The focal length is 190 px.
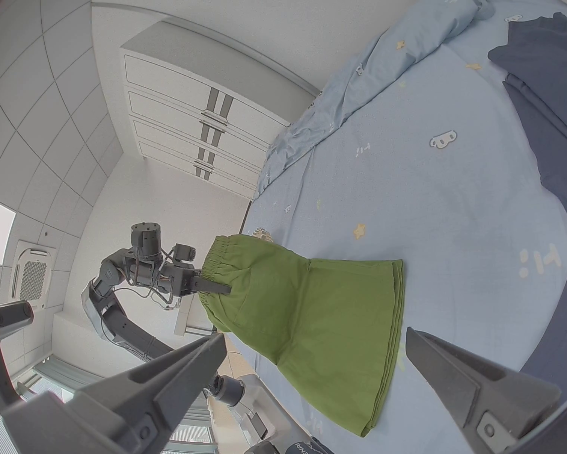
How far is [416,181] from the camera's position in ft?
0.94

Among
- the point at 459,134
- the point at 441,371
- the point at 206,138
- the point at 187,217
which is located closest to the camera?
the point at 441,371

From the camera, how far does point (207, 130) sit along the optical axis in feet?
5.52

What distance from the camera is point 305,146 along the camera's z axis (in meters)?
0.86

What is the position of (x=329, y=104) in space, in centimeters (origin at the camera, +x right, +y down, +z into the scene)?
(17.3, -49.3, 69.6)

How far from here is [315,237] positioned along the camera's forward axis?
20.59 inches

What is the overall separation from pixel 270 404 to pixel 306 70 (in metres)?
2.06

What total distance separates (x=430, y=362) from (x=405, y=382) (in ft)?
0.70

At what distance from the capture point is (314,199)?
2.020ft

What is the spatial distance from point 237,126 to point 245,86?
0.35 metres

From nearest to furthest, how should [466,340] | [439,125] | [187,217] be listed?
1. [466,340]
2. [439,125]
3. [187,217]

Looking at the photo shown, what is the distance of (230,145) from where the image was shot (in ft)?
5.96

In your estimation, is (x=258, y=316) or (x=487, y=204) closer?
(x=487, y=204)

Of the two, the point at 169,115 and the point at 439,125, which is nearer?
the point at 439,125

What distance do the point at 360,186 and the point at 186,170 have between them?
259.5cm

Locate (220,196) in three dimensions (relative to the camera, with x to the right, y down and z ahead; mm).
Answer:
(-1184, -569, 3608)

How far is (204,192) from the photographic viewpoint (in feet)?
11.71

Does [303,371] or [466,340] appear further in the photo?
[303,371]

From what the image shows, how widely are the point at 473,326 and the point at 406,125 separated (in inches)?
15.92

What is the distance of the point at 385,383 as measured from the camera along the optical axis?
0.20 meters

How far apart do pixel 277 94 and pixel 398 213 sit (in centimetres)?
153.5

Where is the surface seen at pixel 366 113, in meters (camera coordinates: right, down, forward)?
(0.247, -0.358, 0.524)

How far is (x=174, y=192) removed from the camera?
3413 mm
